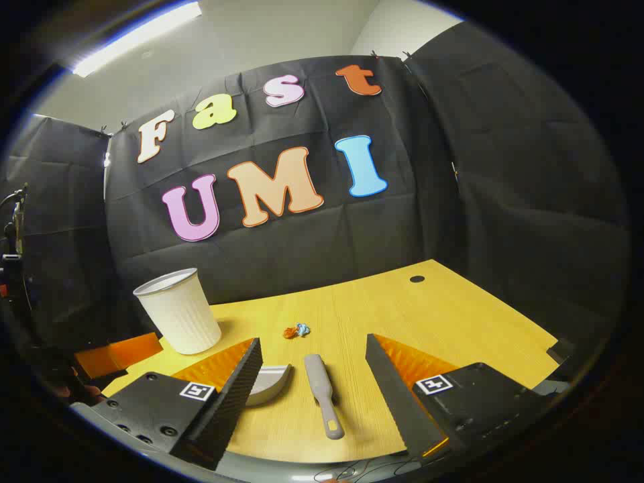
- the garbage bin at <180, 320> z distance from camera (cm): 47.5
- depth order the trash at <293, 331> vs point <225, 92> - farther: point <225, 92>
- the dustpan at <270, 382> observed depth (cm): 33.7
